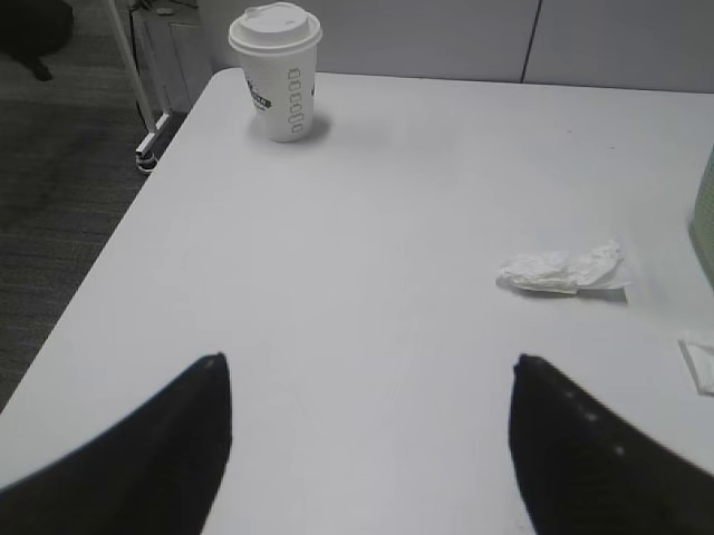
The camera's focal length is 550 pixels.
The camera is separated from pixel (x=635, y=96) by 0.669 meters.
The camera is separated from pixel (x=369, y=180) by 0.556 meters.
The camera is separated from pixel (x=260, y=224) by 0.509 meters.
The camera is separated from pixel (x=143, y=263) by 0.474 meters.
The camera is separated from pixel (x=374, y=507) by 0.335 meters.
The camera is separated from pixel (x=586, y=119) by 0.633 meters.
